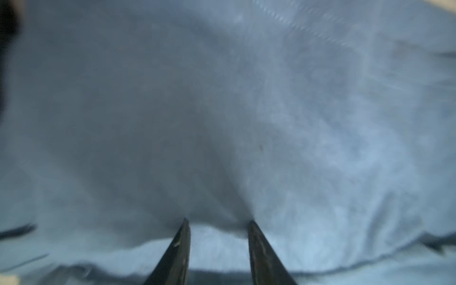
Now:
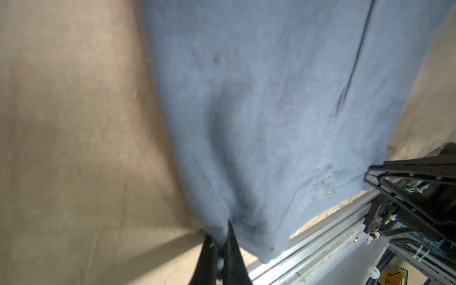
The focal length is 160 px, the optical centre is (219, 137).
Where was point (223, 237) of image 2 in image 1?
moved
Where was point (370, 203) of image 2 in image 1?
out of view
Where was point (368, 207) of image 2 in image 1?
out of view
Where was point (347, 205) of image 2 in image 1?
out of view
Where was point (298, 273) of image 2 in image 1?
out of view
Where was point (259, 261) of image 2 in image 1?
out of view
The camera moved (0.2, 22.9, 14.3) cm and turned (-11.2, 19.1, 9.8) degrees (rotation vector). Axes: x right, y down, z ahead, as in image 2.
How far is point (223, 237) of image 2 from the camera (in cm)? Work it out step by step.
Match in image 1: it moved, so can't triangulate
Estimated depth ≈ 7.9 cm
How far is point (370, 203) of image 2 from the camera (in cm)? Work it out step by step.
Match in image 1: out of view, so can't triangulate
Estimated depth ≈ 25.4 cm
